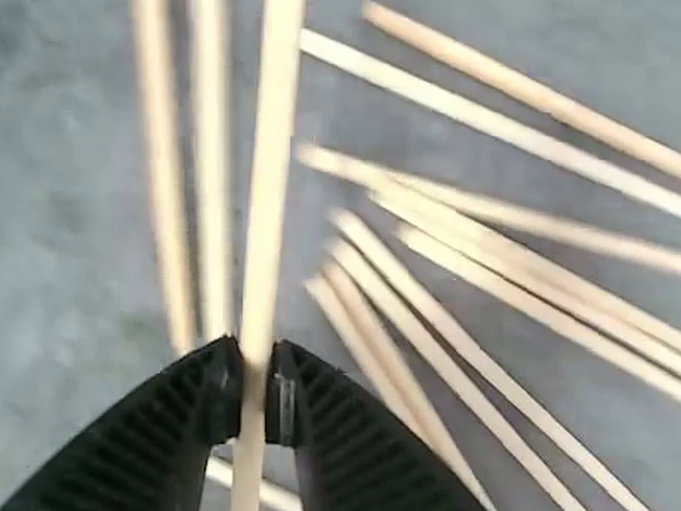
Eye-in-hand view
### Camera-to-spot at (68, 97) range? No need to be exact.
16 centimeters.

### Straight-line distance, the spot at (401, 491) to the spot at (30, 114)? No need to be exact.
12 centimeters.

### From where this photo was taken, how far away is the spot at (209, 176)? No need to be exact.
17 centimeters.

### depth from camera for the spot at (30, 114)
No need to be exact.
16 centimeters.

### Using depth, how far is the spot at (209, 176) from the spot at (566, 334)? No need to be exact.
12 centimeters.

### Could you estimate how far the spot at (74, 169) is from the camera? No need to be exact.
16 centimeters.

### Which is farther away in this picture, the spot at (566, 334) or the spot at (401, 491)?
The spot at (566, 334).

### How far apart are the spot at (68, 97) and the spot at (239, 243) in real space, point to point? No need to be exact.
5 centimeters.

